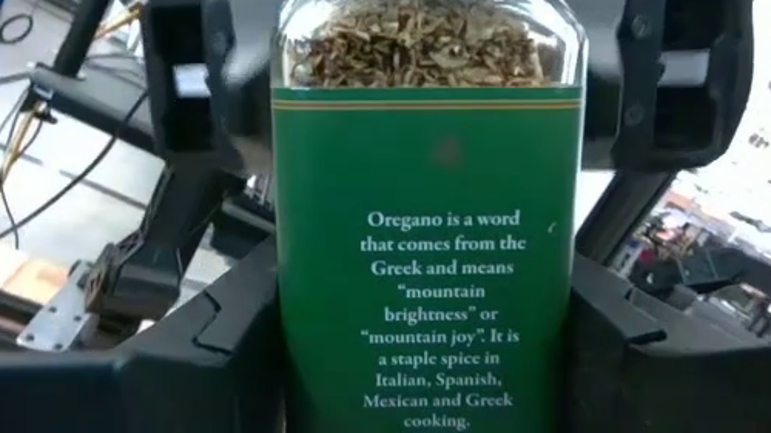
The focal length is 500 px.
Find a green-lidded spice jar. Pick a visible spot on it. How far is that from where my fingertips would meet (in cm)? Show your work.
Where the fingertips would meet: at (399, 247), depth ≈ 11.0 cm
Green-lidded spice jar: at (429, 68), depth ≈ 6.9 cm
Forward = object depth - fingertip depth = 6.9 - 11.0 = -4.1 cm
Right of the fingertips ≈ 0.0 cm
Down from the fingertips ≈ -3.2 cm
Distance = √(forward² + right² + down²) = √((-4.1)² + 0.0² + (-3.2)²) = 5.2 cm
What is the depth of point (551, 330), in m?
0.072
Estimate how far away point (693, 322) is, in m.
0.064
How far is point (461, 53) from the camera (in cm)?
6.9
